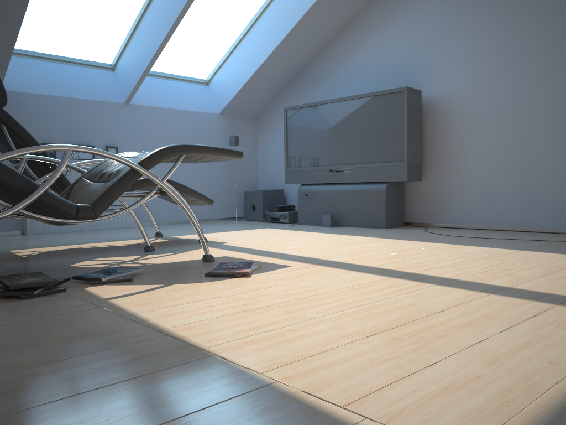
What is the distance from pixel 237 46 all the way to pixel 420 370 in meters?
5.99

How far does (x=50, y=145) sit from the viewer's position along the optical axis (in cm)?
236

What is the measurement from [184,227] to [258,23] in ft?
8.89

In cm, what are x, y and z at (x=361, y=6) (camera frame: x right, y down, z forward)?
(93, -242, 578)

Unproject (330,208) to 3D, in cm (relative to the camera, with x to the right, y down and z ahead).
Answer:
(55, -5, 560)

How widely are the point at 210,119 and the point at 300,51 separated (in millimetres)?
1552

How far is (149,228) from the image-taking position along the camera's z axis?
5.81 meters

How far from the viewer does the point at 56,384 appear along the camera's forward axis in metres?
1.11

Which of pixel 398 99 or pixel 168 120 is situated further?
pixel 168 120

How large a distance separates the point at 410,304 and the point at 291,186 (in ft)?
16.7

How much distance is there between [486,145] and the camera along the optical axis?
15.7 feet

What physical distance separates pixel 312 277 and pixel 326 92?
4320mm

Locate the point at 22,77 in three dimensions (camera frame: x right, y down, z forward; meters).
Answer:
(-2.80, -1.44, 5.26)

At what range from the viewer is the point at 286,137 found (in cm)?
607

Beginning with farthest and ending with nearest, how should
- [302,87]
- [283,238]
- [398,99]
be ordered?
[302,87] > [398,99] > [283,238]

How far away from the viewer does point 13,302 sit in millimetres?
1945

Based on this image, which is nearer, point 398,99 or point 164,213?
point 398,99

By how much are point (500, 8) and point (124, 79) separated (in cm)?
418

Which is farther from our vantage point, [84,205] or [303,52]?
[303,52]

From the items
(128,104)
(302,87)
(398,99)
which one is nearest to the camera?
(398,99)

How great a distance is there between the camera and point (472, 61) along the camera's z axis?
4.84 m

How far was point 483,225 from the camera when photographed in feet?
15.8

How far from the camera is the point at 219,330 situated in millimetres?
1510
